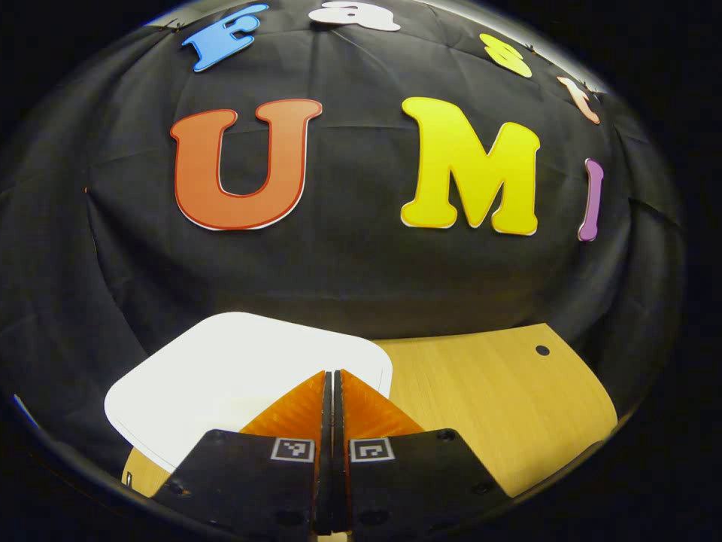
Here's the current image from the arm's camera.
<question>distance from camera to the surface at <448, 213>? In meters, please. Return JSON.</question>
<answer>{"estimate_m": 0.421}</answer>
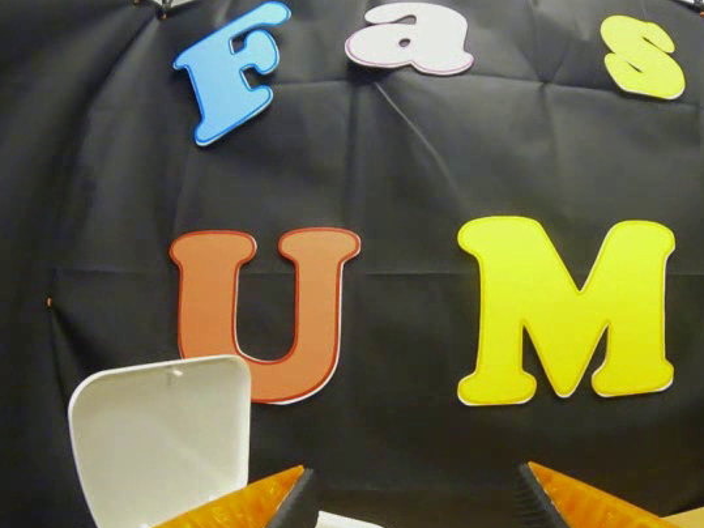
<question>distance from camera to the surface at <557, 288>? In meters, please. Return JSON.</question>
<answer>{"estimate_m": 0.515}</answer>
